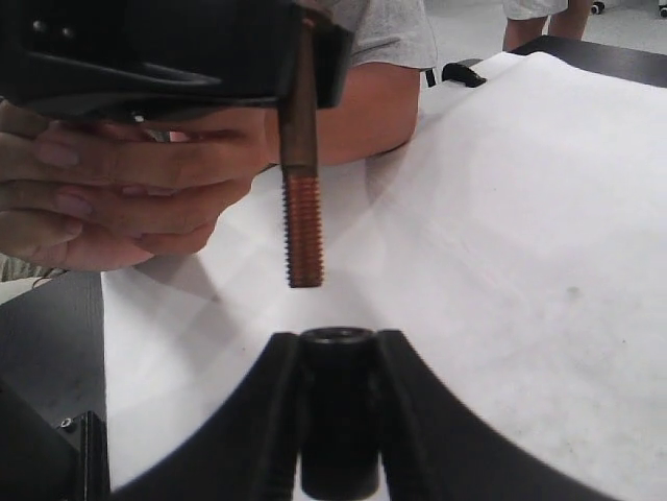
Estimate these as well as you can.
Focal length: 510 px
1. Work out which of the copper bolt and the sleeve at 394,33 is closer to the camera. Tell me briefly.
The copper bolt.
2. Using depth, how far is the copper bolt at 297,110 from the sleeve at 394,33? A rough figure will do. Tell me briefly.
42 cm
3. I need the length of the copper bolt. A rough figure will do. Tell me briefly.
5 cm.
